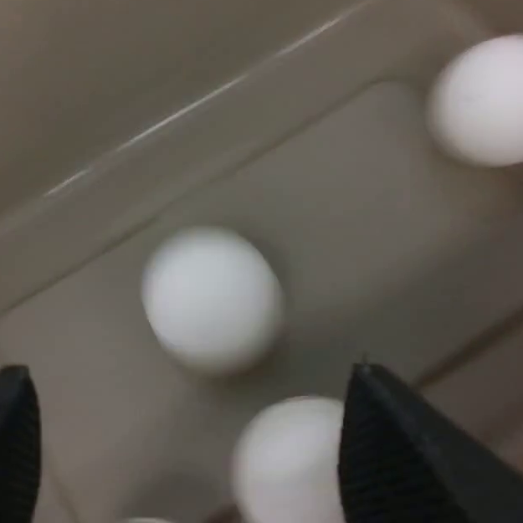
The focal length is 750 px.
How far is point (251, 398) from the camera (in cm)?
23.2
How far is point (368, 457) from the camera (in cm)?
10.4
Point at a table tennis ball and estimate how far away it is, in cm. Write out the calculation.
Pixel: (509, 89)
Endpoints: (506, 36), (506, 165)
Apparent size = 165 - 36 = 129 px
Real size ~ 4.0 cm
Distance from the camera = focal length * real size / apparent size = 750 * 4.0 / 129 = 23.3 cm
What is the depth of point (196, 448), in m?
0.228
